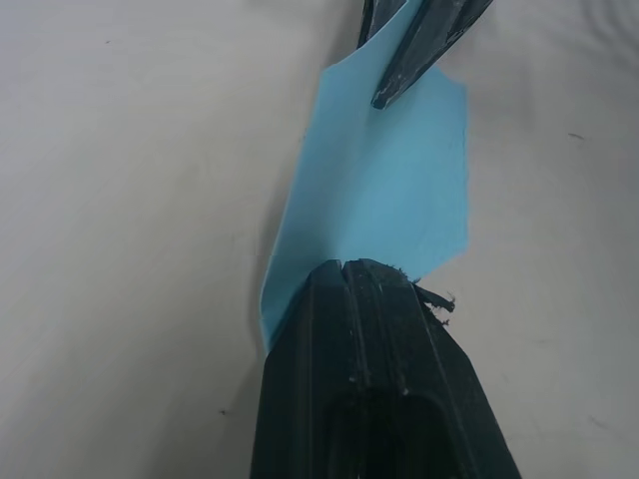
Q: More than 9 inches between the camera and the surface at (551, 432)? Answer yes or no.
A: no
Q: Checking: how far is the surface at (608, 445) from the surface at (239, 407) (inches)? No need to be exact. Digits only.
A: 4
Q: Tell me how far into the scene the surface at (144, 357) sits, measured from the camera. Measure in inches. No need to be exact. Digits only.
A: 4
